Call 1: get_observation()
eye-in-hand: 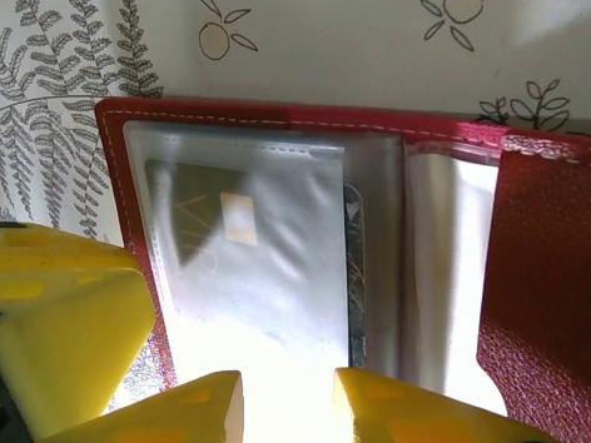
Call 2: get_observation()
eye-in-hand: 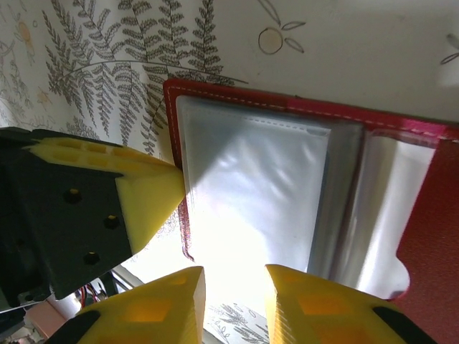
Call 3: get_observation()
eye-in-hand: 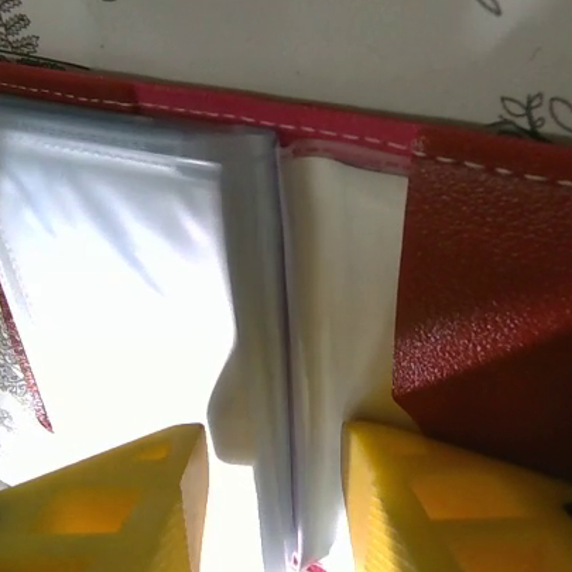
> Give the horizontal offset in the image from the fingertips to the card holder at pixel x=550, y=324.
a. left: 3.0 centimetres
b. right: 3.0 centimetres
b. right: 3.0 centimetres
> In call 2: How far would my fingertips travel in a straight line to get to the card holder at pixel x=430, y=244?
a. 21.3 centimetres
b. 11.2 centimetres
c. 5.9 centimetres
c. 5.9 centimetres
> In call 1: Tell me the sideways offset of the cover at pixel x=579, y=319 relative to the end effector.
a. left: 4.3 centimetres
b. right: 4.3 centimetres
b. right: 4.3 centimetres
